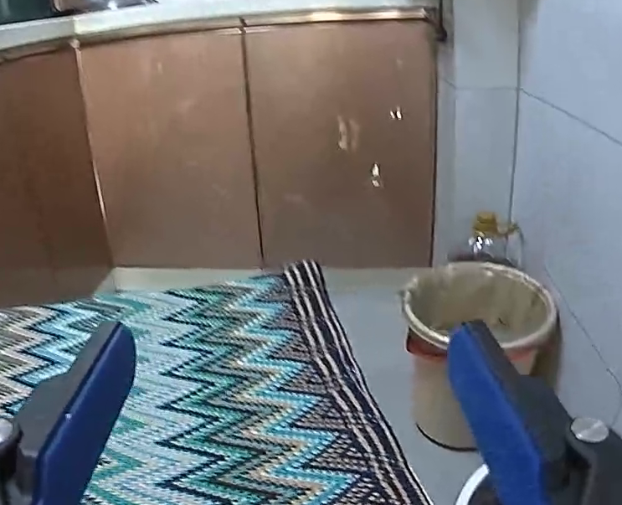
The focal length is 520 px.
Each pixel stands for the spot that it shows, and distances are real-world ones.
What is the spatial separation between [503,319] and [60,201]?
103.5 cm

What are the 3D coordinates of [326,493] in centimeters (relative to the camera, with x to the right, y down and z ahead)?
(1.1, 16.8, 33.0)

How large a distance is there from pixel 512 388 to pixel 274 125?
1.19 metres

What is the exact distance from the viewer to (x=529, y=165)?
96.2 centimetres

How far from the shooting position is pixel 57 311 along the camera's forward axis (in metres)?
0.53

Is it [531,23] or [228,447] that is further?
[531,23]

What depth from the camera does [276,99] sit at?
119.4 cm

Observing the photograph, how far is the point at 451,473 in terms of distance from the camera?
34.06 inches

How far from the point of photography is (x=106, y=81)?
3.912ft

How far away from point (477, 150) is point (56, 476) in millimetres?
1082

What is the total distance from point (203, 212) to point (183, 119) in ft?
0.84

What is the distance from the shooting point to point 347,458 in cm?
35.7

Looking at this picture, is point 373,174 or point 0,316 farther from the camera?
point 373,174

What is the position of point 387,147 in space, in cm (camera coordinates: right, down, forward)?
(18.8, -25.4, 123.5)

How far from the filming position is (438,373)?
0.85 m

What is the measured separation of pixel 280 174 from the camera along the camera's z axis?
1283 mm

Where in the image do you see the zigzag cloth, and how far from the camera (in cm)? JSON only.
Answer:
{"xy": [215, 461], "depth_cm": 36.1}

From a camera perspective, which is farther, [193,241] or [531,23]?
[193,241]
